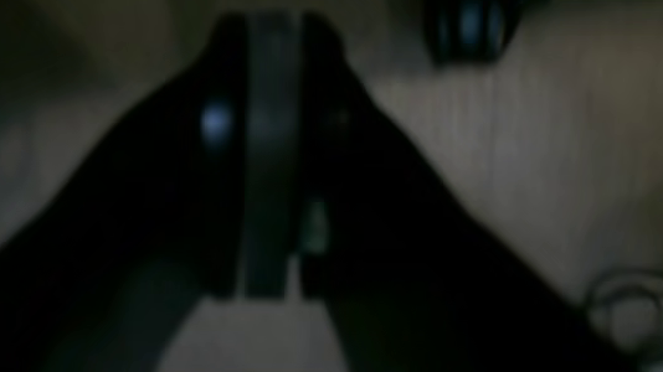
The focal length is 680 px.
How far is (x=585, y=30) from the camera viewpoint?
0.91 meters

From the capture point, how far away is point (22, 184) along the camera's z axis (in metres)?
0.95

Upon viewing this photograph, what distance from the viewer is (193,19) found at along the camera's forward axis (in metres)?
0.80

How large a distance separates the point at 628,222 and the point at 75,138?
2.869 feet

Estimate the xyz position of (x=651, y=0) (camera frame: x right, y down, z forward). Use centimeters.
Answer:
(40.9, -24.2, 89.5)

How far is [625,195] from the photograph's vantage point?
111.8 centimetres

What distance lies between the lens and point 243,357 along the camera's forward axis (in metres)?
1.25

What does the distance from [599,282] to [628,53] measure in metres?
0.46

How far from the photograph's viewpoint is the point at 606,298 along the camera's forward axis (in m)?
1.28

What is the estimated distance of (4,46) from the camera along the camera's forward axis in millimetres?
794

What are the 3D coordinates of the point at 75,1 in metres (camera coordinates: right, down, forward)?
(-0.309, -0.220, 0.763)

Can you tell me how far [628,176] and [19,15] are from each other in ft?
2.98

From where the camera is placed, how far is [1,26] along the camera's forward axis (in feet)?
2.54

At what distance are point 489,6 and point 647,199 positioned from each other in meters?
0.53

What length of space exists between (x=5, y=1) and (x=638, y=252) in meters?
1.06

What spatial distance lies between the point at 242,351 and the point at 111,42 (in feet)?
2.13

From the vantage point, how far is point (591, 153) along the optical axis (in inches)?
41.31

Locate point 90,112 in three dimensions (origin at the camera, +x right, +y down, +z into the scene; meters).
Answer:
(-0.326, -0.099, 0.875)
